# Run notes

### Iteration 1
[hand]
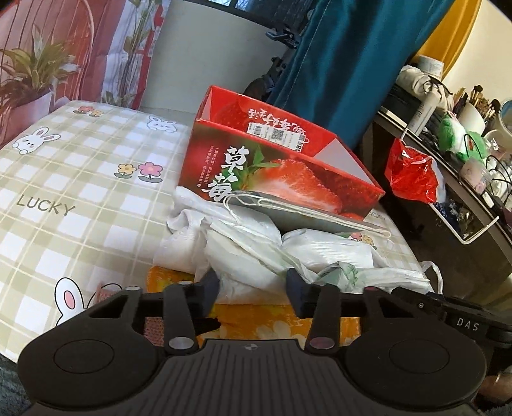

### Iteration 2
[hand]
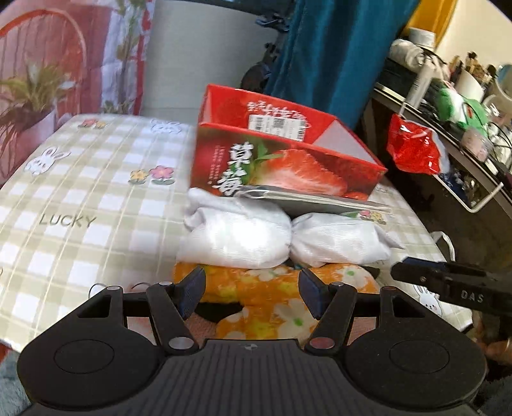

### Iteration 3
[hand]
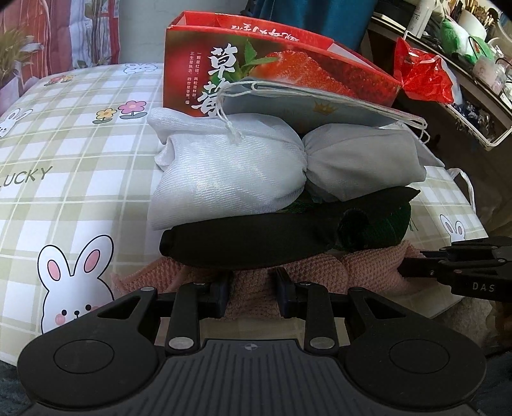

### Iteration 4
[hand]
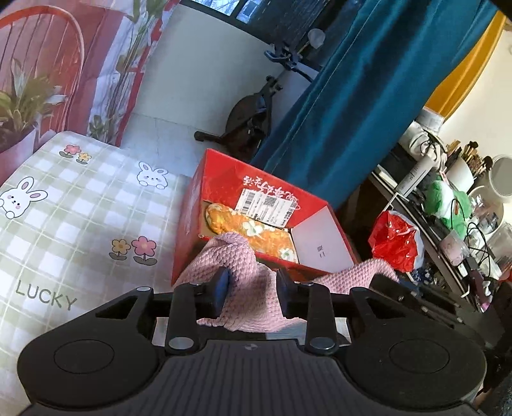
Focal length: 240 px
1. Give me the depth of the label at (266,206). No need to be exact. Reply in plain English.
Measured from the camera, the label at (266,206) is 52 cm away.
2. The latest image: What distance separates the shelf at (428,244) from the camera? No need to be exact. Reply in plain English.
The distance from the camera to the shelf at (428,244) is 52 cm.
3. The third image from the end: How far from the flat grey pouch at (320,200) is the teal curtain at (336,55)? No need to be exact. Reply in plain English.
The 3D distance between the teal curtain at (336,55) and the flat grey pouch at (320,200) comes to 48 cm.
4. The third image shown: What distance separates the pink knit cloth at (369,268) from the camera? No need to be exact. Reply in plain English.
The depth of the pink knit cloth at (369,268) is 17 cm.
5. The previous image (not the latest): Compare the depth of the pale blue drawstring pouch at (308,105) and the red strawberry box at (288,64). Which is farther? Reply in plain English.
Seen from the camera, of the pale blue drawstring pouch at (308,105) and the red strawberry box at (288,64) the further one is the red strawberry box.
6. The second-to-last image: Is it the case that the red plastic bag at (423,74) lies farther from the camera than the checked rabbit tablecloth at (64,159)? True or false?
true
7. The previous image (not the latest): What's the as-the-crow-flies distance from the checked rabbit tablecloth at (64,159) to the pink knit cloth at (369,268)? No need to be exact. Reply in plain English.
The checked rabbit tablecloth at (64,159) and the pink knit cloth at (369,268) sit about 32 cm from each other.
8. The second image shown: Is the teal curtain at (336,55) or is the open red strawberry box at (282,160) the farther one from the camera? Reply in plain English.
Of the teal curtain at (336,55) and the open red strawberry box at (282,160), the camera is farther from the teal curtain.
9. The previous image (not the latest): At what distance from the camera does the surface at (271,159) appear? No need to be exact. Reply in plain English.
Measured from the camera, the surface at (271,159) is 16 cm away.
